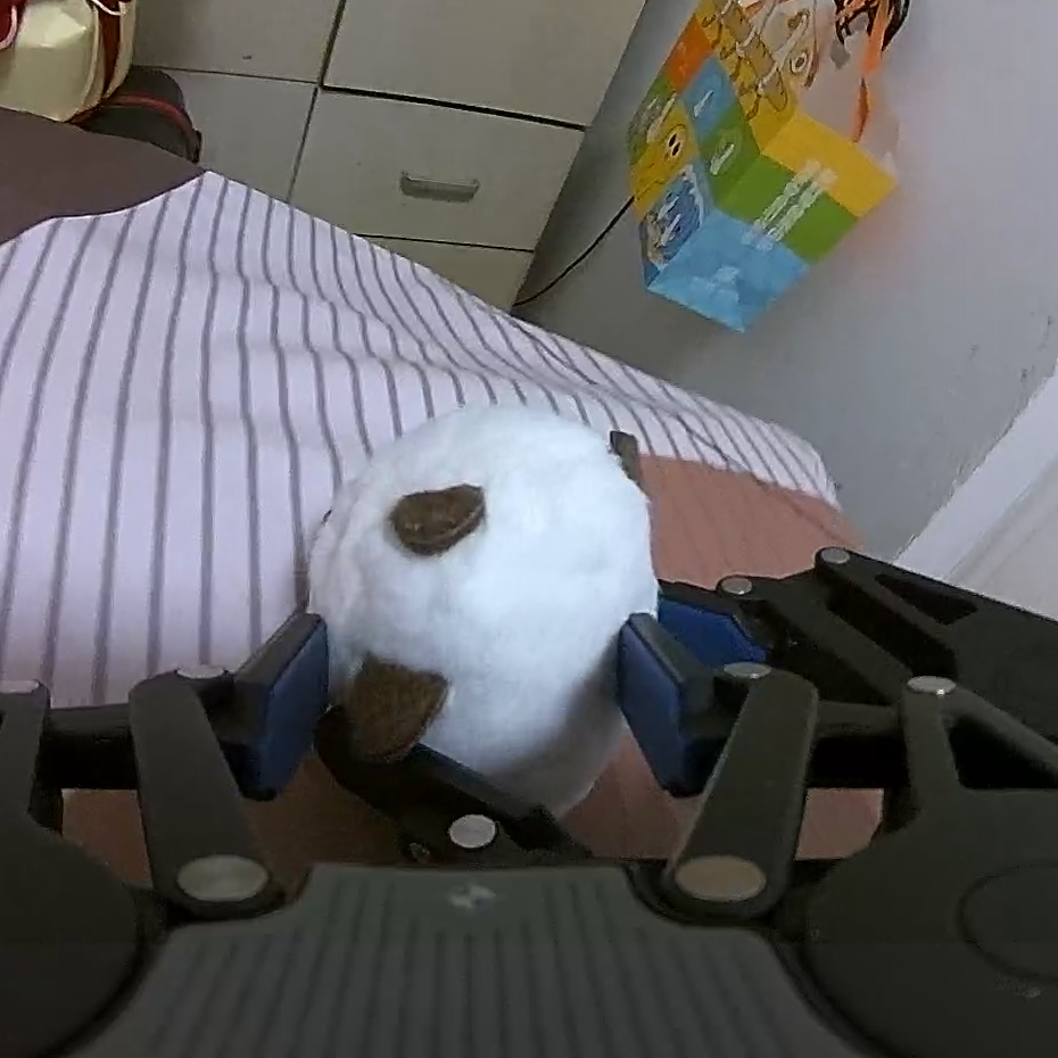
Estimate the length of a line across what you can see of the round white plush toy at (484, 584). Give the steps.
True size: about 6.6 cm
Opposite edges: (430, 750), (542, 410)
Apparent size = sqrt((542 - 430)^2 + (750 - 410)^2) = 358 px
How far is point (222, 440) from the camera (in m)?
0.24
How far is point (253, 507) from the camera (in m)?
0.23
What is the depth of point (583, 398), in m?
0.32
